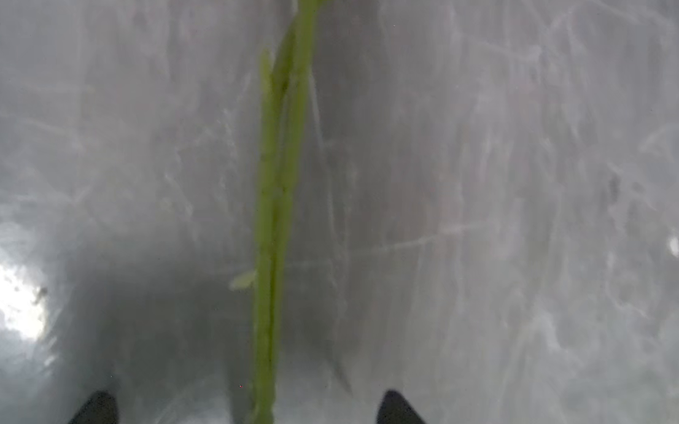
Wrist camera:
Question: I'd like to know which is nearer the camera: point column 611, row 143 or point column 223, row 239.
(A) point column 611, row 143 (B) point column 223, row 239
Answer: (B)

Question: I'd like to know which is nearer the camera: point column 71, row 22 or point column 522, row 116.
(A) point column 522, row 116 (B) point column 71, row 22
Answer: (B)

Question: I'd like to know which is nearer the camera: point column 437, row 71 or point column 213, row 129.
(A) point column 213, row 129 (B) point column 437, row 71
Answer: (A)

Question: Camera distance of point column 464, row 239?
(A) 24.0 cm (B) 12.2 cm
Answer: (B)

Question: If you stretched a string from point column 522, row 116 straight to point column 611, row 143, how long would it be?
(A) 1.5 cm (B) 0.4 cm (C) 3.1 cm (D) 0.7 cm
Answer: (C)

